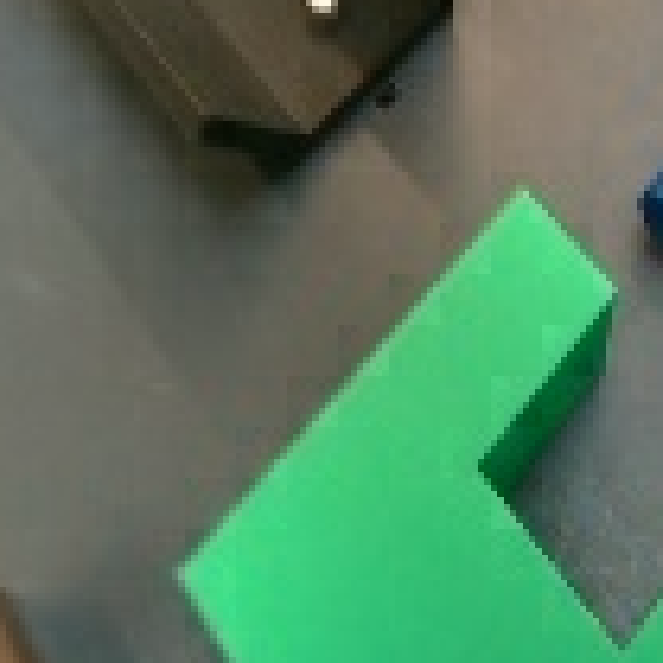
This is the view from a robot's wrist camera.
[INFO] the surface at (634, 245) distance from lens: 10.0 inches
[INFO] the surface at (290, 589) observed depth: 8.1 inches
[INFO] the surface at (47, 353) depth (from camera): 10.5 inches
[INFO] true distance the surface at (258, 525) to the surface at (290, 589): 0.5 inches
